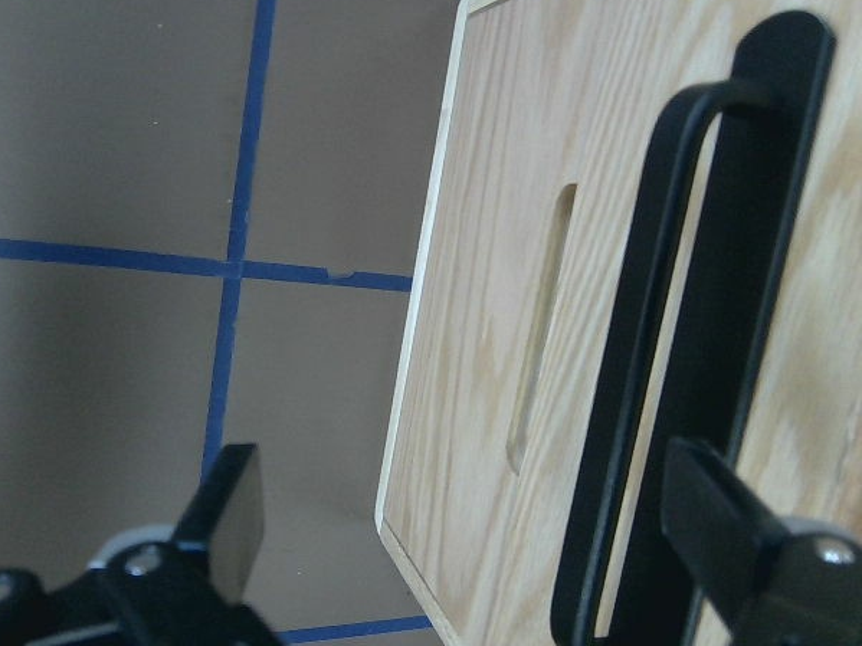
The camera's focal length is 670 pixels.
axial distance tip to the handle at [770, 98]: 0.036 metres.
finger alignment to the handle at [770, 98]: 0.081 metres right and 0.086 metres up.
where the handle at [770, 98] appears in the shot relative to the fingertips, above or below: Above.
